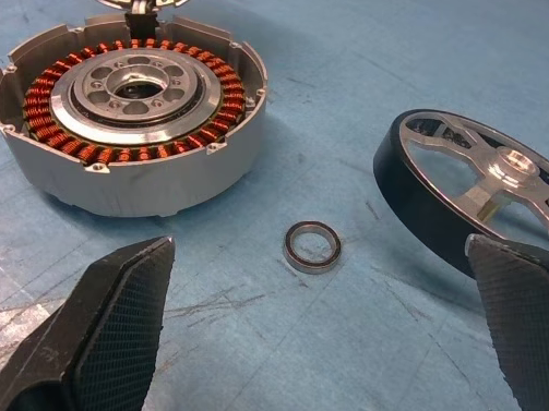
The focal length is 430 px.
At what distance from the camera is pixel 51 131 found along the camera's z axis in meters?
0.150

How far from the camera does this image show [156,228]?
0.529ft

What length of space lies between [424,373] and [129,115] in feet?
0.440

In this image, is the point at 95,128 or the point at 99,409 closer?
the point at 99,409

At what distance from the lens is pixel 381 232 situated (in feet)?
0.559

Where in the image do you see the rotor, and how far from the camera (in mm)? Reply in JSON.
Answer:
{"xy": [500, 191], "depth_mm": 162}

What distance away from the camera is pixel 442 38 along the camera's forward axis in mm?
285

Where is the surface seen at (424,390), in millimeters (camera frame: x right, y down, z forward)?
(47, 59, 137)

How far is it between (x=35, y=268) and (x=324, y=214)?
4.19 inches

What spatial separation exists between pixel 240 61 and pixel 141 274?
5.23 inches

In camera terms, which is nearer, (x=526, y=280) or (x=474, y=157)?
(x=526, y=280)

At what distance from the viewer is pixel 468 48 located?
0.283 m

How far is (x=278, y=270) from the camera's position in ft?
0.508

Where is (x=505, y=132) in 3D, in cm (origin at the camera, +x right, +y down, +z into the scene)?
(12.4, -3.9, 23.2)

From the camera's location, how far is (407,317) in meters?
0.151

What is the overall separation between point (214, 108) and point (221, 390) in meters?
0.098

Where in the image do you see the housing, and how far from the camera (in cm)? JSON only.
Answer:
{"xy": [130, 117], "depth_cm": 15.4}

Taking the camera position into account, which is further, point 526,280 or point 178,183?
point 178,183

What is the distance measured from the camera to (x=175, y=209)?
0.154 m

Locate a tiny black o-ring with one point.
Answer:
(314, 245)
